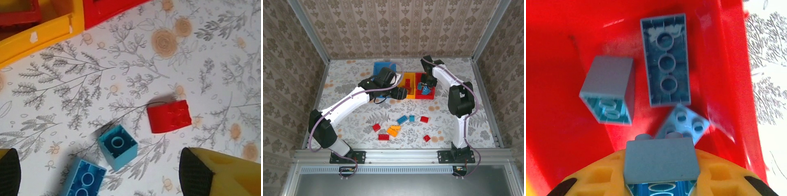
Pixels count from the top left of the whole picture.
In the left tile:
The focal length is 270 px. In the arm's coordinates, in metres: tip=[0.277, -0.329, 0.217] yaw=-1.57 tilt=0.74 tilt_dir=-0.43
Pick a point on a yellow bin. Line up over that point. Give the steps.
Yellow bin: at (20, 46)
Going straight down, the gripper lands at: (31, 134)
Error right in the picture ~ -0.017 m
Error up in the picture ~ 0.084 m
Picture right, in the arm's axes = (cos(yaw), sin(yaw)) = (cos(-1.57), sin(-1.57)) = (0.001, -1.000)
Picture up, in the arm's axes = (-sin(yaw), cos(yaw)) = (1.000, 0.001)
Move = error right * picture right + error up * picture up = -0.017 * (0.001, -1.000) + 0.084 * (1.000, 0.001) = (0.084, 0.017) m
Target = tip + move = (0.277, -0.329) + (0.084, 0.017) = (0.361, -0.312) m
Distance to move = sqrt(0.084**2 + 0.017**2) = 0.086 m
Lined up already (within 0.02 m)? 0.086 >= 0.02, so no
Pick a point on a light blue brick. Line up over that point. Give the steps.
Light blue brick: at (118, 146)
Going straight down, the gripper lands at: (31, 134)
Error right in the picture ~ 0.089 m
Error up in the picture ~ -0.014 m
Picture right, in the arm's axes = (cos(yaw), sin(yaw)) = (cos(-1.57), sin(-1.57)) = (0.001, -1.000)
Picture up, in the arm's axes = (-sin(yaw), cos(yaw)) = (1.000, 0.001)
Move = error right * picture right + error up * picture up = 0.089 * (0.001, -1.000) + (-0.014) * (1.000, 0.001) = (-0.014, -0.089) m
Target = tip + move = (0.277, -0.329) + (-0.014, -0.089) = (0.263, -0.418) m
Distance to move = sqrt((-0.014)**2 + (-0.089)**2) = 0.090 m
Lined up already (within 0.02 m)? 0.090 >= 0.02, so no
